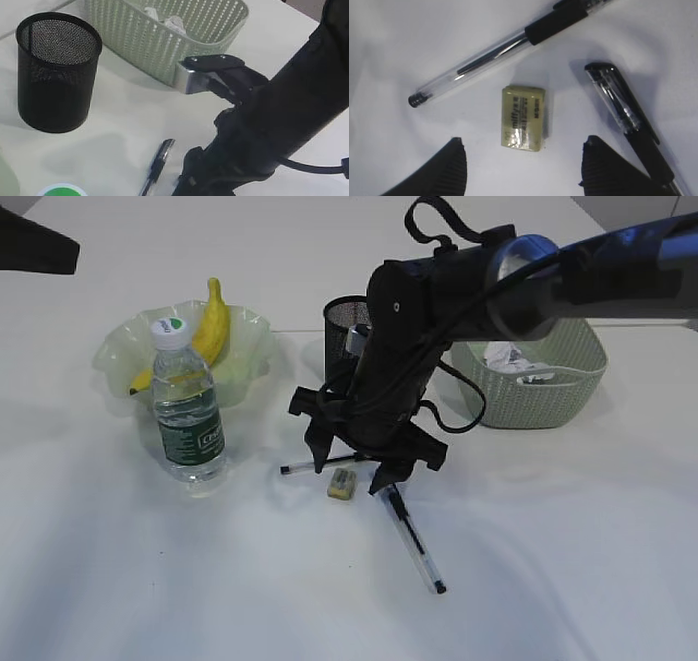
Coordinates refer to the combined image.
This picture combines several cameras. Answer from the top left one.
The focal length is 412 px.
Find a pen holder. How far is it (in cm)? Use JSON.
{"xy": [59, 71], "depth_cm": 40.1}
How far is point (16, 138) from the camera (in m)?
0.453
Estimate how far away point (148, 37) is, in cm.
52.0
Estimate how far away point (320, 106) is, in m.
0.290
